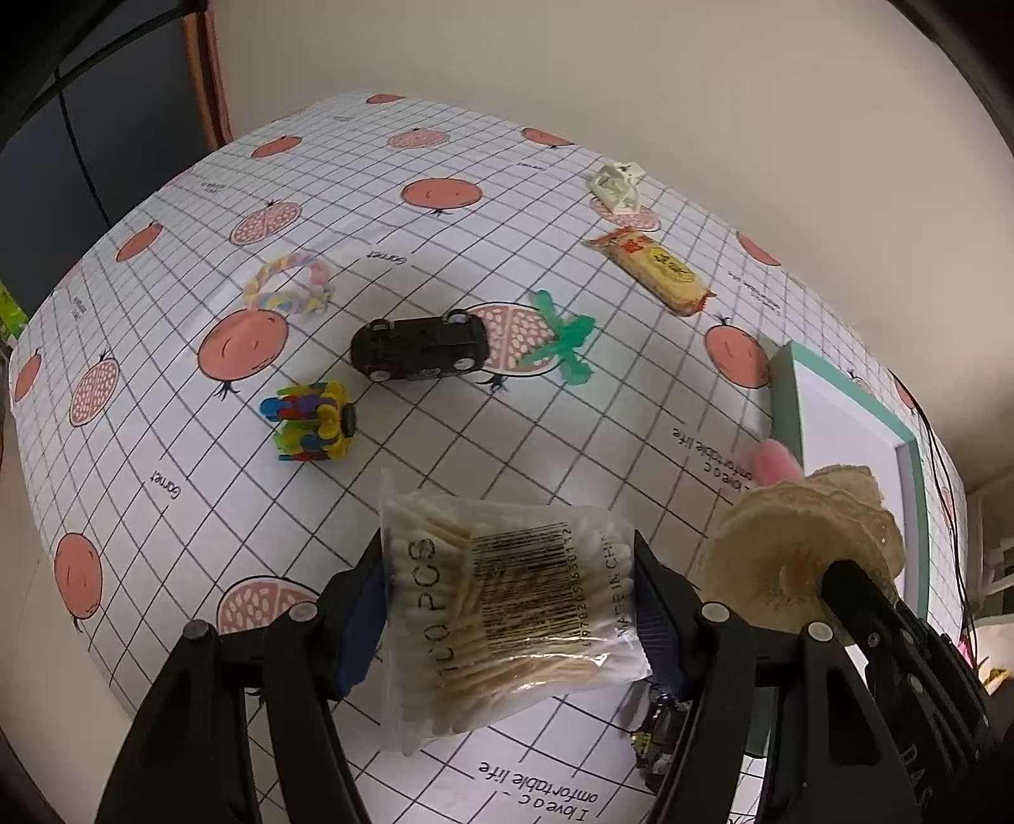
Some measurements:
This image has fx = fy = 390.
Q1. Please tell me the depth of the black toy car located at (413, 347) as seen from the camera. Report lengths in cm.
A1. 19.6

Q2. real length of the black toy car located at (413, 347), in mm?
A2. 73

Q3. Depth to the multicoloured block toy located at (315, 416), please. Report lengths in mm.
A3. 164

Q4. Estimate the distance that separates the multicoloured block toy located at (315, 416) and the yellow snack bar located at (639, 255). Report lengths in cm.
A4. 24.7

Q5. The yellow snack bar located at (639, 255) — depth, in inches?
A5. 10.3

